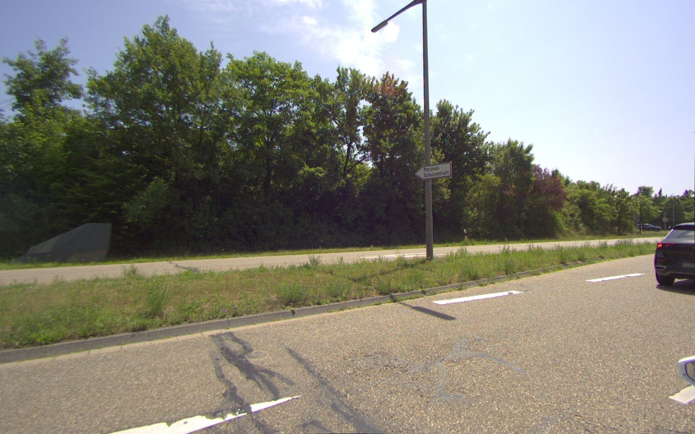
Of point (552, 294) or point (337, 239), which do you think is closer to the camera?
point (552, 294)

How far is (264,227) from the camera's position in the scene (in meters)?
22.8

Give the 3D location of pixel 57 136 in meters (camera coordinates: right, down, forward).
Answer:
(-15.16, -4.12, 18.47)

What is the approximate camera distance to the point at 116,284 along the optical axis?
6.66 m

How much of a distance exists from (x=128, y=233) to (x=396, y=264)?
15.9 meters

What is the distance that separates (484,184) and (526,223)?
24.9 ft

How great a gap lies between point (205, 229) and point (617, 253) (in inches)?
832

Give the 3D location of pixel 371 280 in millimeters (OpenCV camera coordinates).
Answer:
(453, 1264, 7669)

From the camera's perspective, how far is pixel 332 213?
27671 millimetres

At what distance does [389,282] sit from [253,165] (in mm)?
16247

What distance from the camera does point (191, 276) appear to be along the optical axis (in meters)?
8.04

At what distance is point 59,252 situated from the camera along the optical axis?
13940mm

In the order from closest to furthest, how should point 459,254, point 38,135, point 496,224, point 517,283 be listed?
point 517,283 < point 459,254 < point 38,135 < point 496,224

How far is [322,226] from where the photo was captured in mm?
25164

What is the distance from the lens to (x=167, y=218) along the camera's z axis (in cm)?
2016

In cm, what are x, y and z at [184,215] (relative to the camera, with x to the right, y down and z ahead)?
(-994, -23, 2132)

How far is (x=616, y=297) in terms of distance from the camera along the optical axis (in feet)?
22.3

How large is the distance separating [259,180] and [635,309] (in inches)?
940

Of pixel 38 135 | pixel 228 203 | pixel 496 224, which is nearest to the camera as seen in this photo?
pixel 38 135

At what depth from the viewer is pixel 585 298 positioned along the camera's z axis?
6614mm

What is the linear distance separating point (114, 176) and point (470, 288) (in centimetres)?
1882

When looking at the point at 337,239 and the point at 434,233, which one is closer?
the point at 337,239

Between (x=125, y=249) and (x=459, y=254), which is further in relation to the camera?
(x=125, y=249)
